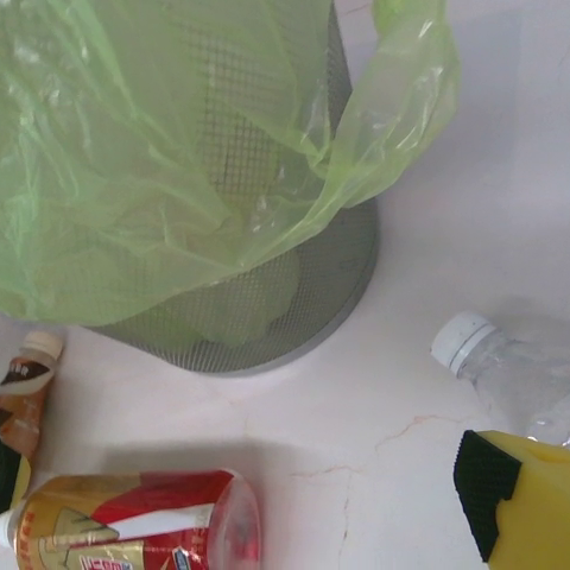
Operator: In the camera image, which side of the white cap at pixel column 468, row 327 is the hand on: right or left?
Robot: Left
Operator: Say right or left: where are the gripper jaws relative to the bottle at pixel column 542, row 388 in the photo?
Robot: Left
